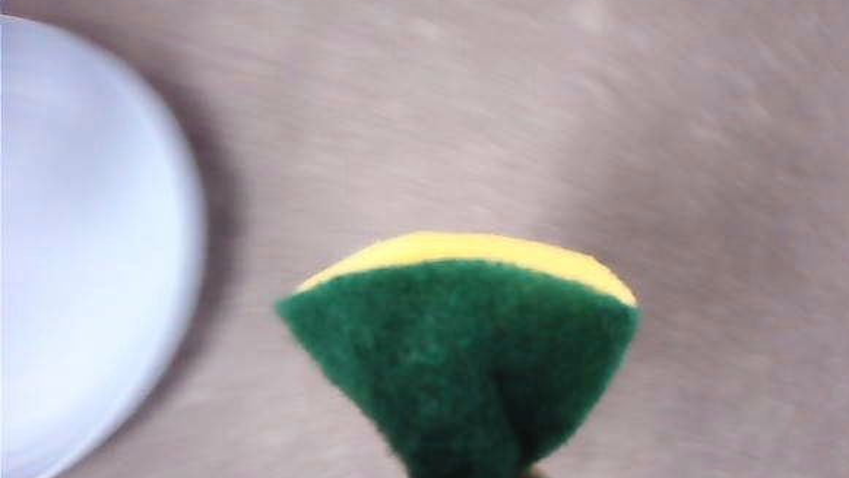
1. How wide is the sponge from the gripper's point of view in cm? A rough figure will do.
Around 5 centimeters.
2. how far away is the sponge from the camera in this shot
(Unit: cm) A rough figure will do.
Around 10 centimeters.
